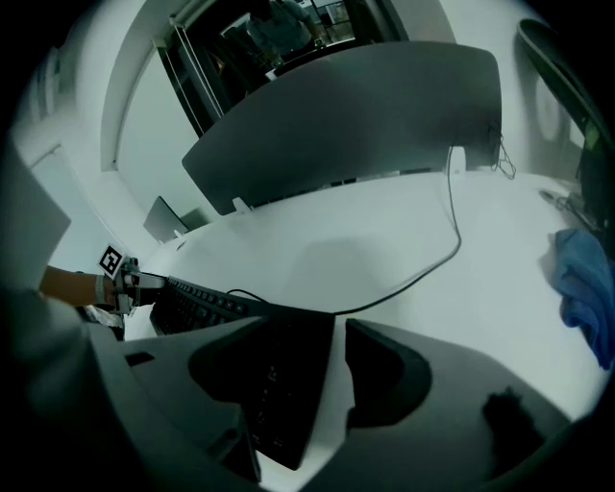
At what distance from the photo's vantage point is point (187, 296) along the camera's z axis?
6.28 inches

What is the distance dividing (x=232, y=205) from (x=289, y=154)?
26.9 cm

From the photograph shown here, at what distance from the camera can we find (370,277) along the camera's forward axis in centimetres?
14.6

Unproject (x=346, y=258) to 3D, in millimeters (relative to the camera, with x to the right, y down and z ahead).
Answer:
(45, 16, 176)

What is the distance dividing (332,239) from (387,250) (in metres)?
0.077

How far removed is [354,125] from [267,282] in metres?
0.300

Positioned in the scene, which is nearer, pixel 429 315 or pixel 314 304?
pixel 429 315

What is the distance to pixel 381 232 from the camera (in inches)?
7.24

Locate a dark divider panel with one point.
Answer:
[345,105]

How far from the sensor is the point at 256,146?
0.276m

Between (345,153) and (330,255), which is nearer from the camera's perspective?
(330,255)

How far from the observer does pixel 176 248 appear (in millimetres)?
566

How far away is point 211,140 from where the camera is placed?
274 mm

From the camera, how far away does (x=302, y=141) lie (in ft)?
0.835

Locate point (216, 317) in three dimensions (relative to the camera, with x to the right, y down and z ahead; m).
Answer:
(-0.095, 0.074, 0.123)

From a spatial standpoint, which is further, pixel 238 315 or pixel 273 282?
pixel 273 282

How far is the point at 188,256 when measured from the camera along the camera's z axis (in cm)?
40.4

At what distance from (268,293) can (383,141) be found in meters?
0.321
